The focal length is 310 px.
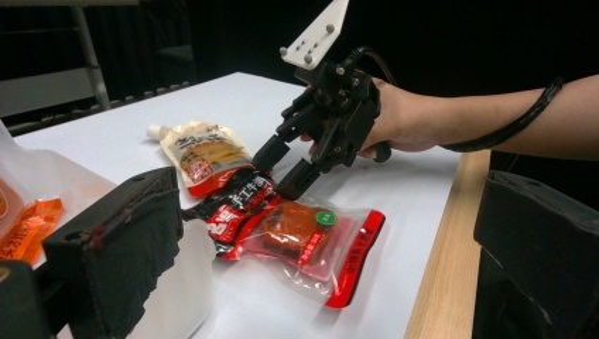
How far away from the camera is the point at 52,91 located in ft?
4.93

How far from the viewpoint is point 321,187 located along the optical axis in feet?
1.09

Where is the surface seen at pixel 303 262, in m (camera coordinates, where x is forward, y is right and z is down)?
(0.221, 0.002, 0.066)

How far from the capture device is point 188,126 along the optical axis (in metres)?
0.41

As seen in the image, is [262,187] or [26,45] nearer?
[262,187]

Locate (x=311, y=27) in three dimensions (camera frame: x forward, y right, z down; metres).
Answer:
(0.266, 0.010, -0.124)

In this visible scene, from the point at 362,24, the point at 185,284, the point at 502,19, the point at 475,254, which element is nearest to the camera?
the point at 185,284

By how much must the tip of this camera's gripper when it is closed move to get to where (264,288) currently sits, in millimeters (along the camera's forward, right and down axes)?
(105, -34, 77)

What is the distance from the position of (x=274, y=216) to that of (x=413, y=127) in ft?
0.56

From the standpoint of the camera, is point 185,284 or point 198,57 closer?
point 185,284

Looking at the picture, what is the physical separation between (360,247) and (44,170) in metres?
0.28

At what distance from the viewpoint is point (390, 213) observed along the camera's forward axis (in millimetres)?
300

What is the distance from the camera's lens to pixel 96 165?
34.5cm

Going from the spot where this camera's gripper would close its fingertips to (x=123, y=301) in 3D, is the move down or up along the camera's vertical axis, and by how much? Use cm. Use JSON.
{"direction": "down", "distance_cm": 2.0}

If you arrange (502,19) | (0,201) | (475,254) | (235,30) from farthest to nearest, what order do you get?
(235,30)
(502,19)
(475,254)
(0,201)

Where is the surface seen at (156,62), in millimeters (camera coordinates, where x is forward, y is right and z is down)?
(2391, -1124, -841)

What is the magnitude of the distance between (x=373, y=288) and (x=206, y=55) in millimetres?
1599

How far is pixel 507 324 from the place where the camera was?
0.23 m

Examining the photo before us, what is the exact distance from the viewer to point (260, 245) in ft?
0.77

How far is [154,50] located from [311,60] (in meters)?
2.52

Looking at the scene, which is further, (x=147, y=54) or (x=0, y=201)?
(x=147, y=54)

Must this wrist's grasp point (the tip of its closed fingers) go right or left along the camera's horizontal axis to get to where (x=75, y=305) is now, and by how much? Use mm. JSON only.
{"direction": "left", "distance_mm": 50}

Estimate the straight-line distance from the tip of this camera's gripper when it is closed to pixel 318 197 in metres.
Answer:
0.20

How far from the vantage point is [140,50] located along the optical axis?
2.26 metres

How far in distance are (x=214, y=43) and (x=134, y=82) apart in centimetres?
112.7

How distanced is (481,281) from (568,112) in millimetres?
183

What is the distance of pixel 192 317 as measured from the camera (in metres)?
0.18
